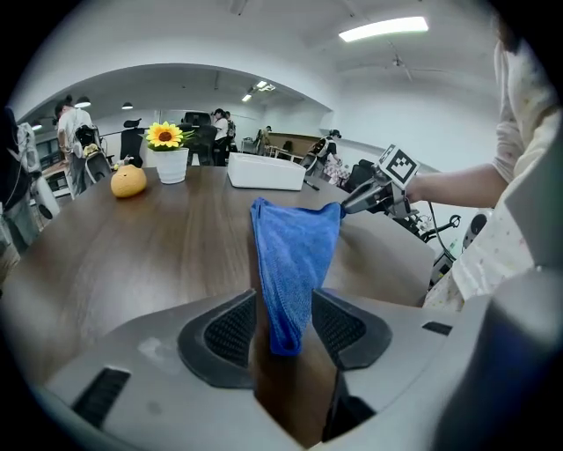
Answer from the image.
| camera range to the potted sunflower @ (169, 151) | 0.26 metres |
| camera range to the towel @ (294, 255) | 0.18 metres |
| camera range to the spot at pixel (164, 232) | 0.17 metres |
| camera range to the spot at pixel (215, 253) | 0.17 metres |
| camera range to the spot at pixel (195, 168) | 0.49 metres |
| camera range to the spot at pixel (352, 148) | 2.60 metres |
